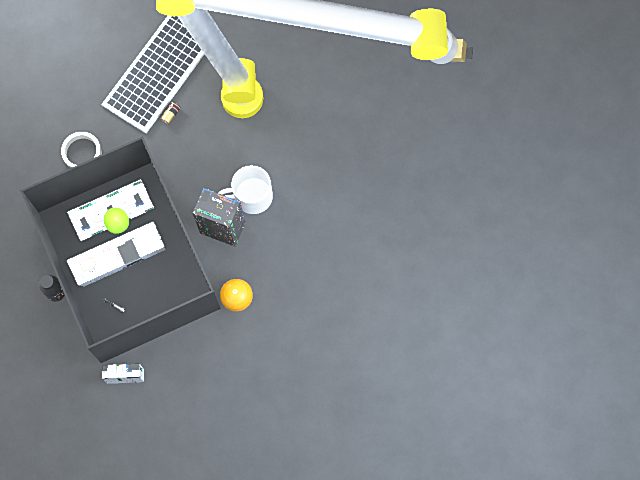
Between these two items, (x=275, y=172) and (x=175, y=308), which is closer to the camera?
(x=175, y=308)

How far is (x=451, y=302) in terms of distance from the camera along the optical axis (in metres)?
3.243

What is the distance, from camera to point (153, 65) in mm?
3398

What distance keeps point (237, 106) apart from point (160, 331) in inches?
22.48

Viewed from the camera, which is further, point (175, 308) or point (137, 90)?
point (137, 90)

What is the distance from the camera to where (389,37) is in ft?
9.502

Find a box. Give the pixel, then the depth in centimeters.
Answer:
(219,217), 313.3 centimeters

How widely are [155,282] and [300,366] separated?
0.391m

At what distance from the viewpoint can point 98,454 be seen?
10.384ft

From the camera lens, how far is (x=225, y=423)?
10.427 feet

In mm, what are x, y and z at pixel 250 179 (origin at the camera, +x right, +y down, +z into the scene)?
(-164, -143, 3329)

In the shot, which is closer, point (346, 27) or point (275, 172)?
point (346, 27)

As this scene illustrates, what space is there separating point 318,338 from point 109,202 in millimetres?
574

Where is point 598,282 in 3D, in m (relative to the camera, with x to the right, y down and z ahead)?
(0.643, 0.098, 3.248)

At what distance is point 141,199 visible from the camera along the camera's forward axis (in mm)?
3247

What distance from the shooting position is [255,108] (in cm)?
334.7

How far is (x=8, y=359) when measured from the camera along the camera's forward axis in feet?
10.590

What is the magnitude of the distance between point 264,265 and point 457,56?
663 millimetres
